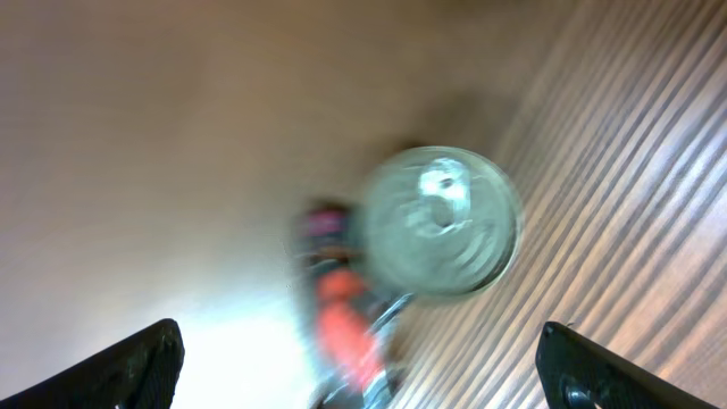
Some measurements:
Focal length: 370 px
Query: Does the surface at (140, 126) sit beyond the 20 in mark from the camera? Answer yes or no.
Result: No.
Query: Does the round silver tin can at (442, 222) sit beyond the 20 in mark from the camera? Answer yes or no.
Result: No.
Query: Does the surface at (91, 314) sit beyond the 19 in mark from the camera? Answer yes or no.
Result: No.
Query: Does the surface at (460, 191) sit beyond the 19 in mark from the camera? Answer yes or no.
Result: No.
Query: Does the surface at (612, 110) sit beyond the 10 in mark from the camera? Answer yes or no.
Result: No.
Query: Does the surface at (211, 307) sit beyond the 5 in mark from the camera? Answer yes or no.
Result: Yes.
